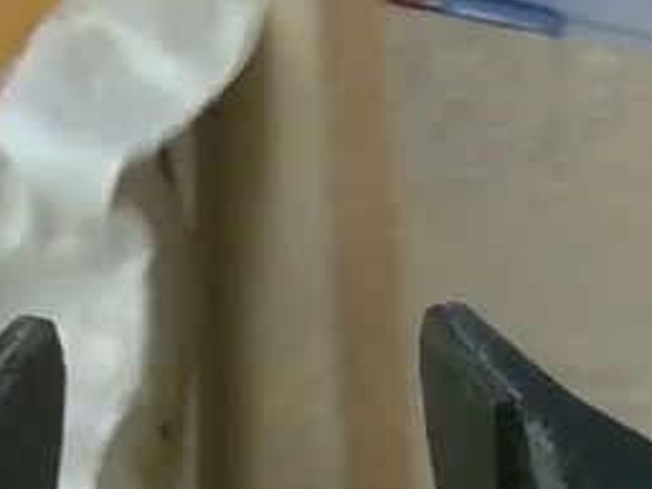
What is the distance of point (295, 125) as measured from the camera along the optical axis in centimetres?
19.2

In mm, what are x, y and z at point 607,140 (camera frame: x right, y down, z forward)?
(128, -47, 529)

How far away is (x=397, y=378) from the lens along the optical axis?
0.168 m

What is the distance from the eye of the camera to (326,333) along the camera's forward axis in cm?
17.5

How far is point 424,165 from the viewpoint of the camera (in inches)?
19.72

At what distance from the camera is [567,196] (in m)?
0.512

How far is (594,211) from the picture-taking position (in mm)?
513

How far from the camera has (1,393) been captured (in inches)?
4.26

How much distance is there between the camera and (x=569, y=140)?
524mm

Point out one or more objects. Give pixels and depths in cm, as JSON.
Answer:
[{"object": "headboard", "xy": [300, 224], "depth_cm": 18.7}]

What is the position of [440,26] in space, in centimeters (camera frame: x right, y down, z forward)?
(5.2, -10.0, 53.1)
